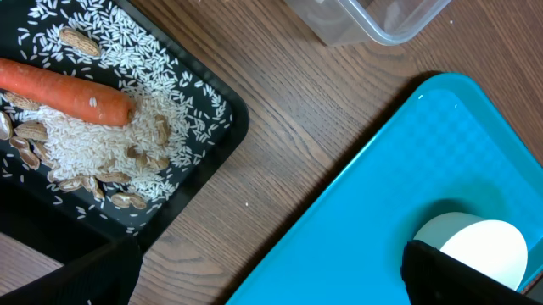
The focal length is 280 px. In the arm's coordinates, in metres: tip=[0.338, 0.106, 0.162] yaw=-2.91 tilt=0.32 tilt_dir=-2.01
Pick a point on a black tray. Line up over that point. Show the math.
Black tray: pixel (36, 223)
Going straight down, the gripper lands at: (235, 152)
Gap right in the image ≈ -0.162 m
Gap up in the image ≈ -0.049 m
Image right, in the arm's axes = (cos(yaw), sin(yaw)) = (cos(-2.91), sin(-2.91)) = (-0.973, -0.230)
Image up, in the arm's axes = (-sin(yaw), cos(yaw)) = (0.230, -0.973)
Move = gap right × image right + gap up × image up = -0.162 × (-0.973, -0.230) + (-0.049) × (0.230, -0.973) = (0.146, 0.085) m
New position = tip + move = (0.338, 0.106) + (0.146, 0.085) = (0.484, 0.191) m
Distance to move = √(0.146² + 0.085²) = 0.169 m
Lined up before moving (within 0.02 m)? 0.169 ≥ 0.02, so no
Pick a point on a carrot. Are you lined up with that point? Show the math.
Carrot: pixel (69, 93)
Going straight down, the gripper lands at: (235, 152)
Gap right in the image ≈ -0.120 m
Gap up in the image ≈ 0.053 m
Image right, in the arm's axes = (cos(yaw), sin(yaw)) = (cos(-2.91), sin(-2.91)) = (-0.973, -0.230)
Image up, in the arm's axes = (-sin(yaw), cos(yaw)) = (0.230, -0.973)
Move = gap right × image right + gap up × image up = -0.120 × (-0.973, -0.230) + 0.053 × (0.230, -0.973) = (0.129, -0.024) m
New position = tip + move = (0.338, 0.106) + (0.129, -0.024) = (0.467, 0.082) m
Distance to move = √(0.129² + (-0.024)²) = 0.131 m
Lined up (within 0.02 m)? 0.131 ≥ 0.02, so no
